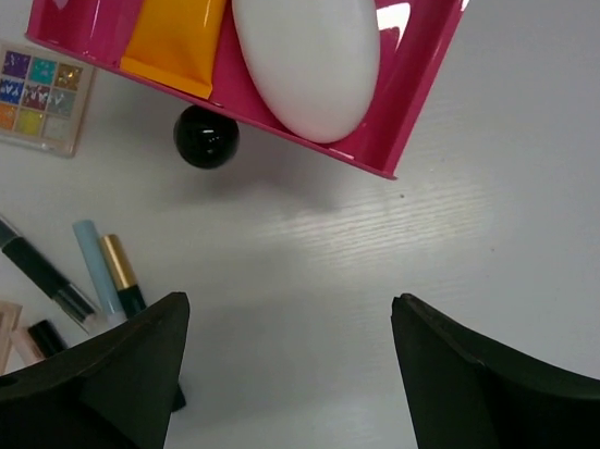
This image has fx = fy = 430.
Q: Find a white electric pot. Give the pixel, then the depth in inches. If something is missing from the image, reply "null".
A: null
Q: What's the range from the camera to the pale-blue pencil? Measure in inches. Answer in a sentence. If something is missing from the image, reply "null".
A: From the lens, the pale-blue pencil is about 11.7 inches away.
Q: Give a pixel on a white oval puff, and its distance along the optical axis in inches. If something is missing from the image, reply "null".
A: (306, 57), 7.4 inches
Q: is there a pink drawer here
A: yep
